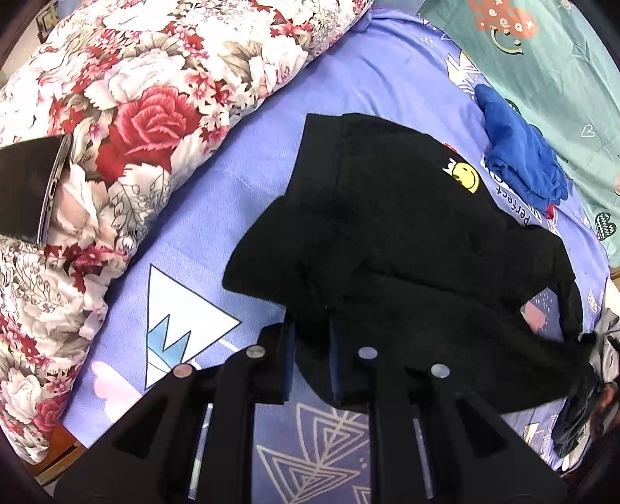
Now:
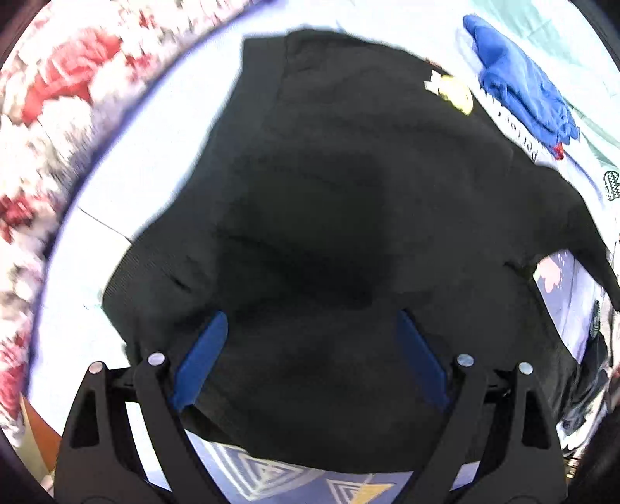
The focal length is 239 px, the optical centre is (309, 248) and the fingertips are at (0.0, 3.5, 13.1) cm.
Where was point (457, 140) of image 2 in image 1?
[464, 214]
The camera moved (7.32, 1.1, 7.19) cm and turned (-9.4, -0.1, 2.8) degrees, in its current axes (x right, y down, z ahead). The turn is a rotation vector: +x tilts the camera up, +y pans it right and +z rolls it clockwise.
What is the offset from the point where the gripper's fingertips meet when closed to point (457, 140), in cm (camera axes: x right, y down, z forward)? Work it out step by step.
Same point in image 1: (464, 214)
Lens distortion: too large to triangulate
Estimated depth ~ 15.3 cm
Right of the camera ~ 12.1 cm
Down from the camera ~ -8.8 cm
Offset = (right, down, depth) - fingertips = (12.1, -8.8, 15.3) - (0.0, 3.5, 13.1) = (12.1, -12.3, 2.2) cm
Would the fingertips close on that exact spot? no
